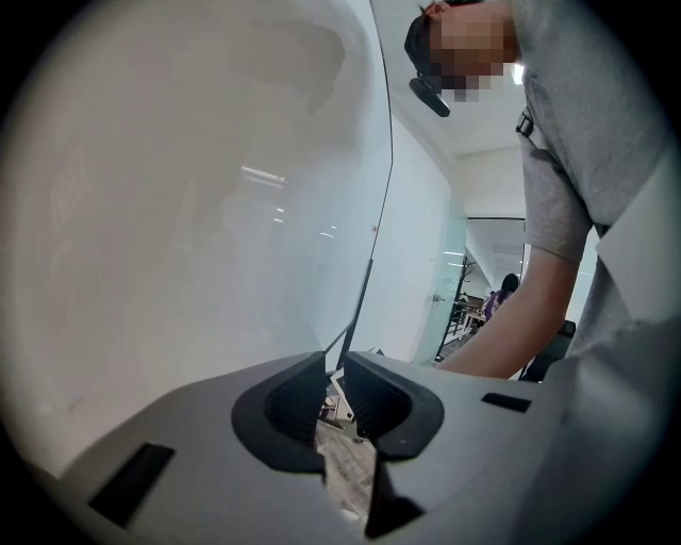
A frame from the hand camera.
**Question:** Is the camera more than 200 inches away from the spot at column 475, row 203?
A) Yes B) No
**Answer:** B

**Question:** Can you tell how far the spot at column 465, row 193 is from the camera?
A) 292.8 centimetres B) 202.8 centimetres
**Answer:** B

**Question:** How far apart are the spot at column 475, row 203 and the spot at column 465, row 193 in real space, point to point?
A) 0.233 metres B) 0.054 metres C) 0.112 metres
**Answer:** A

